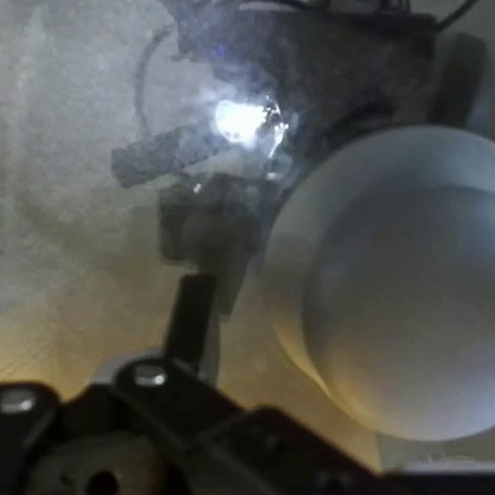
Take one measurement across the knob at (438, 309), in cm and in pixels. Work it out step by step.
Real size ≈ 4.5 cm
Edge pixels: (438, 188), (438, 439)
Size in the image = 439 − 188 = 251 px
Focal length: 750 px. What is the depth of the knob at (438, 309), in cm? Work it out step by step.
Depth = focal length × real size ÷ size in the image = 750 × 4.5 ÷ 251 = 13.4 cm
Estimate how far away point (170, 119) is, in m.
0.184
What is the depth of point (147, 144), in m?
0.186
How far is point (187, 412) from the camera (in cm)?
10.6
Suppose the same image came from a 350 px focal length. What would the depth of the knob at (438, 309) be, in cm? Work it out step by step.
Depth = focal length × real size ÷ size in the image = 350 × 4.5 ÷ 251 = 6.3 cm
